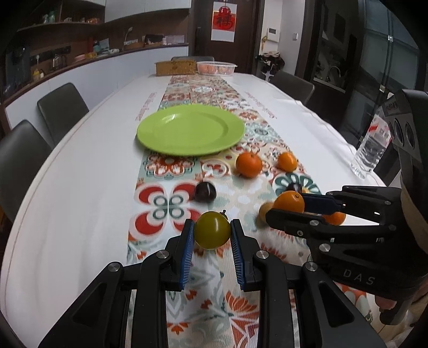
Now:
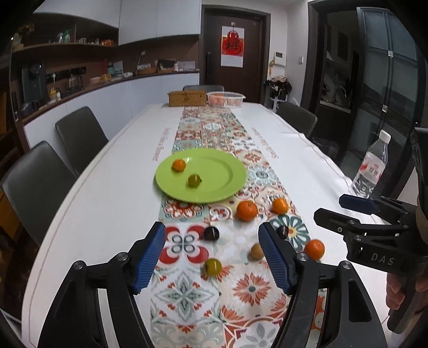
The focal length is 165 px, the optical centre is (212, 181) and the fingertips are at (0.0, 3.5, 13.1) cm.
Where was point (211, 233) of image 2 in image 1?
[206, 190]
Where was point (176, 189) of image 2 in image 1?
[160, 142]
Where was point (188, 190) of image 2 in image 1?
[175, 143]
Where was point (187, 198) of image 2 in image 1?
[174, 150]
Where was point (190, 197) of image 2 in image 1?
[177, 150]
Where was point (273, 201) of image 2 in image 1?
[278, 157]
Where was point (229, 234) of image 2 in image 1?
[228, 193]
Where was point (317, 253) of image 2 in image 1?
[335, 219]
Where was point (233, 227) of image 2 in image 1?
[233, 184]
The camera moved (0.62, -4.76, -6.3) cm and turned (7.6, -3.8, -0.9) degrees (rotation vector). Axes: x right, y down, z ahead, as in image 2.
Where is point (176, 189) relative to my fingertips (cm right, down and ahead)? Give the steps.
In image 1: (160, 142)
Lens distortion: small
Without the rotation = (160, 142) rotated by (-7.6, 3.8, 0.9) degrees = (173, 164)
Disparity in y = 164 - 189 = -25 px
Pixels from centre = 164 - 181 = -17 px
Depth = (focal length * move down - pixels from centre * move ahead) / disparity = (165 * (-4.76) - (-17) * (-6.3)) / (-25) = (-785.4 - 107.1) / (-25) = -892.5 / (-25) = 35.7 cm
Right of the camera: about -7.9 cm
Down from the camera: about 1.6 cm
Offset = (right, down, depth) - fingertips = (-7.9, 1.6, 35.7) - (0.0, 3.5, 13.1) = (-7.9, -1.9, 22.6) cm
Between the fingers? no
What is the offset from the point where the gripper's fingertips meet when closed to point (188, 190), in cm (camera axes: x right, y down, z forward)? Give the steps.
In image 1: (175, 143)
Lens distortion: small
Without the rotation = (175, 143) rotated by (-7.6, 3.8, 0.9) degrees = (187, 165)
Disparity in y = 165 - 190 = -25 px
Pixels from centre = 165 - 181 = -16 px
Depth = (focal length * move down - pixels from centre * move ahead) / disparity = (165 * (-4.76) - (-16) * (-6.3)) / (-25) = (-785.4 - 100.8) / (-25) = -886.2 / (-25) = 35.4 cm
Right of the camera = (x - centre x) * depth / focal length = (188 - 212) * 35.4 / 165 = -5.1 cm
Down from the camera = (y - centre y) * depth / focal length = (190 - 181) * 35.4 / 165 = 1.9 cm
Offset = (right, down, depth) - fingertips = (-5.1, 1.9, 35.4) - (0.0, 3.5, 13.1) = (-5.1, -1.6, 22.3) cm
Between the fingers? no
